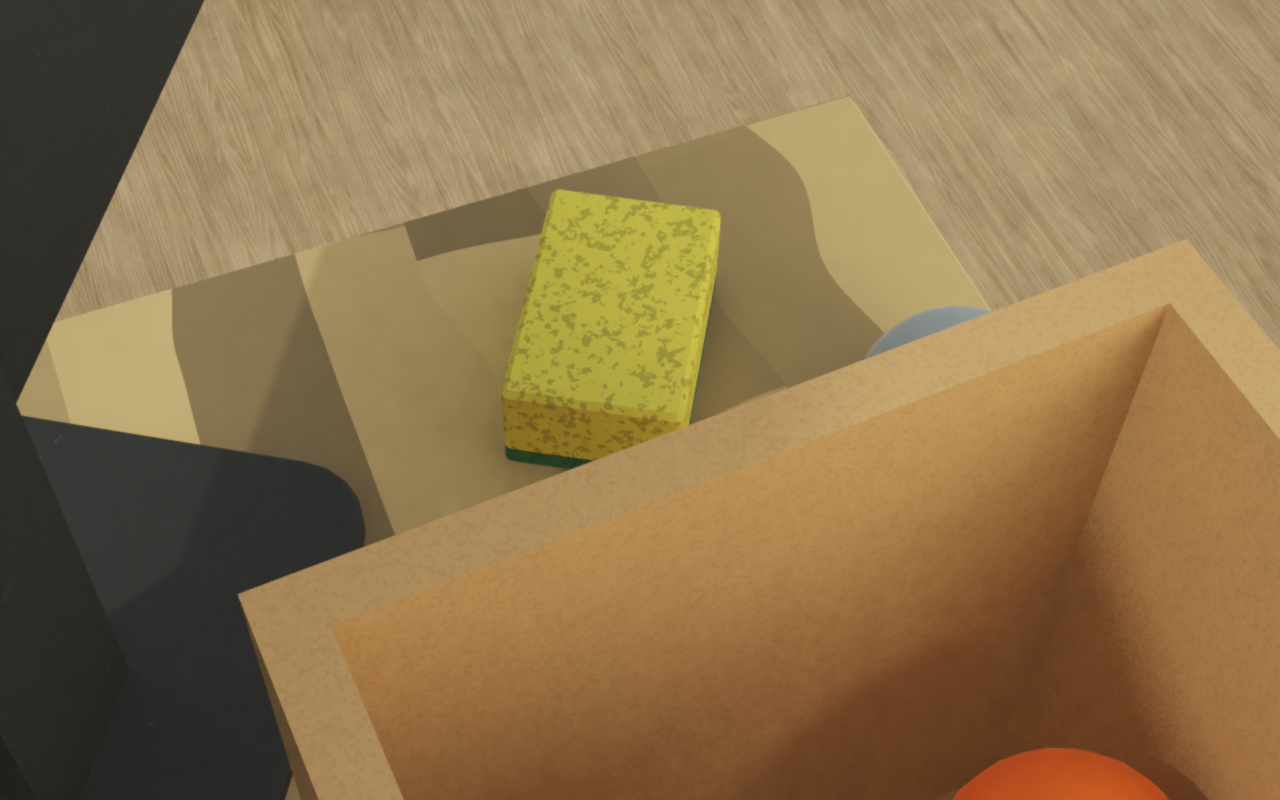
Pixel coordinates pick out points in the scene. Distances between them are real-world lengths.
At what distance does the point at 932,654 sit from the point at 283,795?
7.76 inches

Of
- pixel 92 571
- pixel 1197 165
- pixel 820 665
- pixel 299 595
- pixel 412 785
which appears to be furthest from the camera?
pixel 1197 165

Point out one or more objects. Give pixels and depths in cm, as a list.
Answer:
- sponge [609, 328]: 60.1 cm

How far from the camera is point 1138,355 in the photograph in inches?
15.18

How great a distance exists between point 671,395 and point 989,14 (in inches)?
57.24

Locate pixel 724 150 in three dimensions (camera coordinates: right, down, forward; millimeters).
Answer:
(31, -92, 698)

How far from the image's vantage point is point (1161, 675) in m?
0.430

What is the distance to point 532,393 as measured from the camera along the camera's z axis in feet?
1.921

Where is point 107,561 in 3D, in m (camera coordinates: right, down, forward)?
(-0.163, 0.049, 0.579)

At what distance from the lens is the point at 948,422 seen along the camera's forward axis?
37.2 centimetres

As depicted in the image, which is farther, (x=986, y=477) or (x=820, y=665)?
(x=820, y=665)

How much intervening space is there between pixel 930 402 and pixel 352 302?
331mm

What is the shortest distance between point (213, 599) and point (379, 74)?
4.477 ft

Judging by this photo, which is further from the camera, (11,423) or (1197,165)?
(1197,165)

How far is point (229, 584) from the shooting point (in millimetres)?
575

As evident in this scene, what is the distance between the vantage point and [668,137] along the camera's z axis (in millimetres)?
1832

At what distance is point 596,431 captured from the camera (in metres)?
0.593

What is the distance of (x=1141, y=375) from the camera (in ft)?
1.290
